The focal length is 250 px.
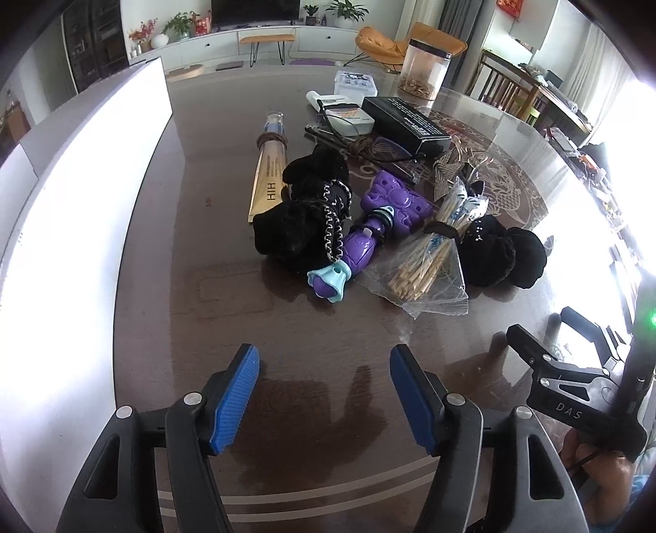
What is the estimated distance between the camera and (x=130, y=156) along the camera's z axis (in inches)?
6.24

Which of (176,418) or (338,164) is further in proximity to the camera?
(338,164)

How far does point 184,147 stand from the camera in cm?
21.8

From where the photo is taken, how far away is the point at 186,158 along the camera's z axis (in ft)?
0.687

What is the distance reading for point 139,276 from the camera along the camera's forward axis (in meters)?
0.150

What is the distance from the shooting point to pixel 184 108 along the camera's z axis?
10.51 inches

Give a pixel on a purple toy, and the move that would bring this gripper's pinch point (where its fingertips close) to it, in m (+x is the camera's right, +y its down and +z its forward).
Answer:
[369,234], offset (0.031, -0.067, 0.028)

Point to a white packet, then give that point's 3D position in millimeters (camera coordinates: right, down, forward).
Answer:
(349, 117), at (31, -186, 236)

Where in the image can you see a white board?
[82, 205]

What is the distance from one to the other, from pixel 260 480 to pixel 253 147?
0.274m

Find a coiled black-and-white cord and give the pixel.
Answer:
(334, 230)

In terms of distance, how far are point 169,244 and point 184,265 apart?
0.026 m

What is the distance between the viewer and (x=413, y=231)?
0.178 m

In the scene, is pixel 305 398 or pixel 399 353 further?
pixel 305 398

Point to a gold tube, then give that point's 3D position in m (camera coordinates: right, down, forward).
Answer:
(269, 176), at (-0.042, -0.086, 0.186)

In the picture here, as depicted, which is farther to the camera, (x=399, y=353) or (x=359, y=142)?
(x=359, y=142)

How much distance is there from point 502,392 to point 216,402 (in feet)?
0.613

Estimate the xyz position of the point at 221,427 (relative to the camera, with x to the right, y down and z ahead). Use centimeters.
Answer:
(-3.1, 4.5, 6.6)

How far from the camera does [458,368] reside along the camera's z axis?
0.146 metres

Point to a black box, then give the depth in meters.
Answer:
[406, 123], 0.217 meters

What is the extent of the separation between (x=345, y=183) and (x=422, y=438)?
0.505 ft

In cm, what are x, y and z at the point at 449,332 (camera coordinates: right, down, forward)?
(8.9, 3.3, 15.7)

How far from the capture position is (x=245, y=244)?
170mm
